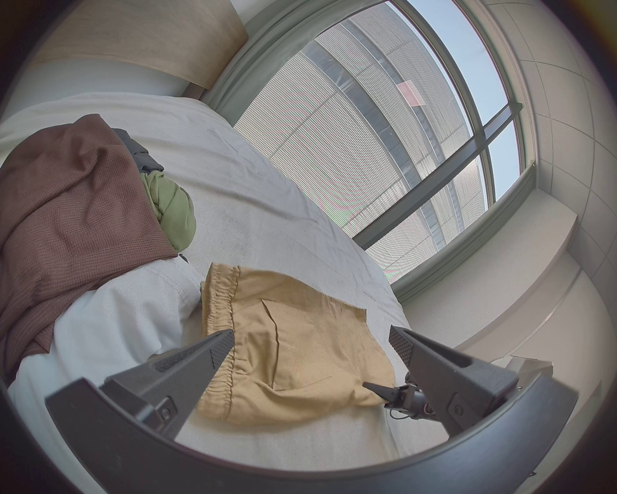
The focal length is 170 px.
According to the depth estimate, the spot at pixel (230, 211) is 337 millimeters from the camera.
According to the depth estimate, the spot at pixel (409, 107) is 879 millimeters from the camera.
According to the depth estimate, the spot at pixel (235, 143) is 646 millimeters from the camera.
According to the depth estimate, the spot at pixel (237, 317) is 164 millimeters from the camera.
